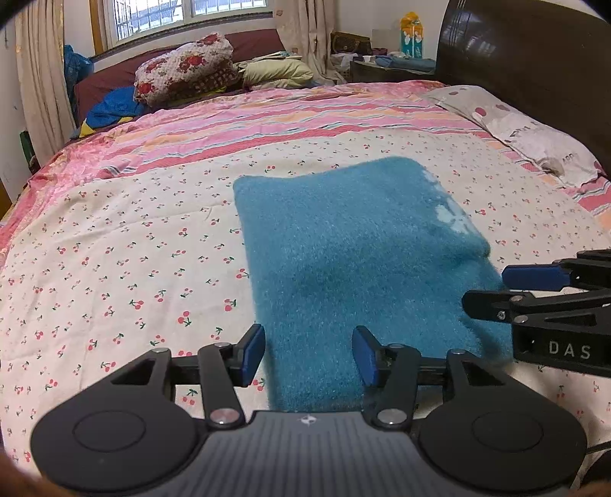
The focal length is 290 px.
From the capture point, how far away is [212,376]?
0.261 feet

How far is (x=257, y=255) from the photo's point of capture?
210 mm

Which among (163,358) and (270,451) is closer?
(270,451)

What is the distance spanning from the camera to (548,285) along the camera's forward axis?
132 millimetres

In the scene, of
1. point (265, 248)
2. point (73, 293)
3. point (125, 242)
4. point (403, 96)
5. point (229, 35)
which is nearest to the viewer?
point (265, 248)

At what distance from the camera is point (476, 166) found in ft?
1.605

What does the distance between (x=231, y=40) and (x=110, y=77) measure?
0.884 m

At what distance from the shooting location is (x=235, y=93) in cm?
131.7

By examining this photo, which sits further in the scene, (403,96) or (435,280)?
(403,96)

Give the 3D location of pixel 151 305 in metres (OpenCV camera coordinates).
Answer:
(-0.160, 0.039, 0.258)

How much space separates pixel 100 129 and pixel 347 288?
181.2 centimetres

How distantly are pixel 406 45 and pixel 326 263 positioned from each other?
1.920m

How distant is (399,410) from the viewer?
62mm

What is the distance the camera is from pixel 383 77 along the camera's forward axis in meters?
1.249

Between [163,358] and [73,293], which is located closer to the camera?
[163,358]

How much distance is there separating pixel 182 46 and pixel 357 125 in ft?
4.330

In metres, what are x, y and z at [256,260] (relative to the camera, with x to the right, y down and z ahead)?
(-0.038, -0.005, 0.208)

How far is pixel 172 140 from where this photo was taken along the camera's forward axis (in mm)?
607

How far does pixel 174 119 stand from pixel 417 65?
1.230 meters

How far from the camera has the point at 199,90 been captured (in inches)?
50.49

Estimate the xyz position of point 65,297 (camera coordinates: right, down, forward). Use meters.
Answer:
(-0.307, 0.038, 0.263)

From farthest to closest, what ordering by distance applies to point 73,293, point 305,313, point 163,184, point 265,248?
1. point 163,184
2. point 73,293
3. point 265,248
4. point 305,313

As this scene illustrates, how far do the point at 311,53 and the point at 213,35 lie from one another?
2.338 feet
